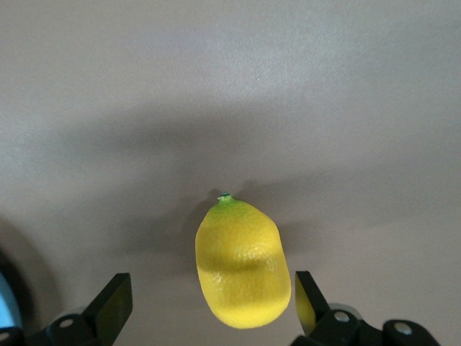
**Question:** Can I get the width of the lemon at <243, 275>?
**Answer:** Approximately 55mm

